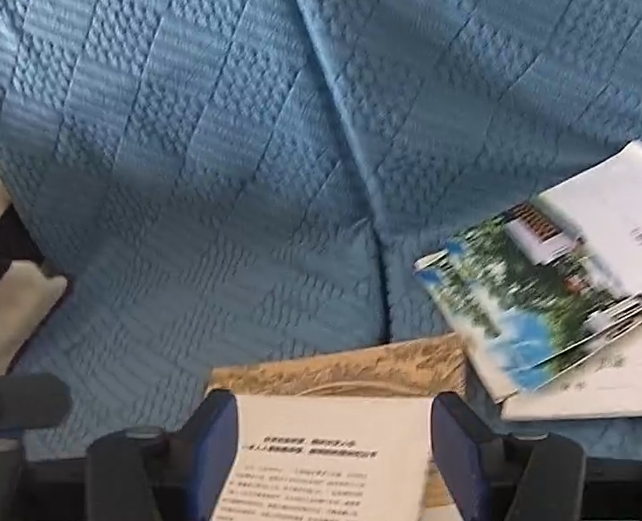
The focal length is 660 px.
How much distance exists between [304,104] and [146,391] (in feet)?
0.87

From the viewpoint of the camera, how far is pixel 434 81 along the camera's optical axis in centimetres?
47.2

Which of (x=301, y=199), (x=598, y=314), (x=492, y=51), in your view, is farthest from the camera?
(x=301, y=199)

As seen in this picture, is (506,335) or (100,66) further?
(100,66)

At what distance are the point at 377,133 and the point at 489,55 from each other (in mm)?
105

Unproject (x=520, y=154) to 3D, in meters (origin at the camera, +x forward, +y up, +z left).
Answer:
(0.501, 0.085, -0.159)

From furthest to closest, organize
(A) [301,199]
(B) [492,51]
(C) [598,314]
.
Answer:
(A) [301,199]
(B) [492,51]
(C) [598,314]

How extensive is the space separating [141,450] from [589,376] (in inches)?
13.12

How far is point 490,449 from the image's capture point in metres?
0.09

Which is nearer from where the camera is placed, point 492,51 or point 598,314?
point 598,314

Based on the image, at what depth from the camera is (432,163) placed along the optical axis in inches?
20.05

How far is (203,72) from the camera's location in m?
0.51

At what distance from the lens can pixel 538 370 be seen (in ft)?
1.23

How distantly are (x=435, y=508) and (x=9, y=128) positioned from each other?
1.652 ft

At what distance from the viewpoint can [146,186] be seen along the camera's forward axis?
1.954 ft

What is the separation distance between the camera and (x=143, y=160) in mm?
577

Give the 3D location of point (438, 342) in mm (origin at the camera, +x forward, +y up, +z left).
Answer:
(433, -55, -79)

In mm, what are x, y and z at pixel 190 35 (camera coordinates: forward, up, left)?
(487, 176, 103)

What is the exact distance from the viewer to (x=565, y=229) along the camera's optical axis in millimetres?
467

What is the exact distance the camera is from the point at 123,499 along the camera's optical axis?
74 mm

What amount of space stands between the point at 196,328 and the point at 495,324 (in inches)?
10.16

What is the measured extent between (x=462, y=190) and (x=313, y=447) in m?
0.25
